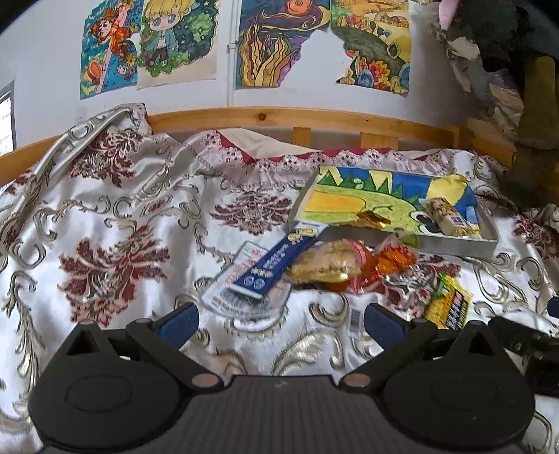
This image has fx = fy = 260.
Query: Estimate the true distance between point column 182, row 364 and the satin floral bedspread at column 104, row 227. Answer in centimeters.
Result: 36.9 cm
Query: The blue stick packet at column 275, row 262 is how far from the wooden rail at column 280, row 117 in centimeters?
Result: 46.9 cm
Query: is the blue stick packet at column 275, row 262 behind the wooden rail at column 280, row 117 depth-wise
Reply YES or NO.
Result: NO
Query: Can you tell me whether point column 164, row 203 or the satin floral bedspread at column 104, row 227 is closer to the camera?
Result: the satin floral bedspread at column 104, row 227
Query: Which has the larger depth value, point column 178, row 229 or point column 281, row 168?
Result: point column 281, row 168
